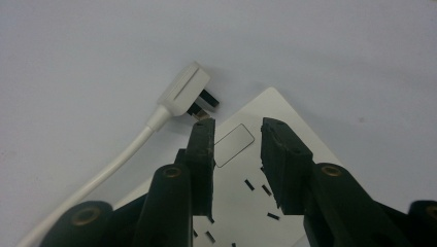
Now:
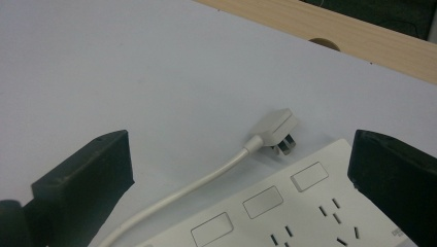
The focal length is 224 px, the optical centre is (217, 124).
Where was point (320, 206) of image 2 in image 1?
[245, 179]
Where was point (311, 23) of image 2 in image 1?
out of view
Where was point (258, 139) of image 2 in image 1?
[162, 110]
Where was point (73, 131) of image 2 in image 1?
out of view
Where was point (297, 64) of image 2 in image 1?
out of view
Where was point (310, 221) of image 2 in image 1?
[235, 200]
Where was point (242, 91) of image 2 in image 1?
[146, 44]
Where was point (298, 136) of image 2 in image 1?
[222, 91]
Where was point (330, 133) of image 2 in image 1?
[262, 78]
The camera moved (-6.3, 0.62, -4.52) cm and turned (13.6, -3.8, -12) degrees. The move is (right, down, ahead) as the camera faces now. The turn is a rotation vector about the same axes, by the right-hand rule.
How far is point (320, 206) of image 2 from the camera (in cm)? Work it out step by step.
In image 1: (245, 179)
Lens distortion: small
Corrected for the turn = (245, 179) rotated by (-13.6, 3.8, 12) degrees = (244, 248)
Disparity in x = 244 - 320 = -76 px
Pixels from centre = 244 - 217 = 27 px
Depth = (focal length × move right - pixels from centre × move ahead) / disparity = (224 × (-6.3) - 27 × (-4.52)) / (-76) = (-1411.2 - (-122.04)) / (-76) = -1289.16 / (-76) = 17.0 cm
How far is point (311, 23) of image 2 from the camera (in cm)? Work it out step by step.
In image 1: out of view, so can't triangulate
Estimated depth ≈ 31.2 cm
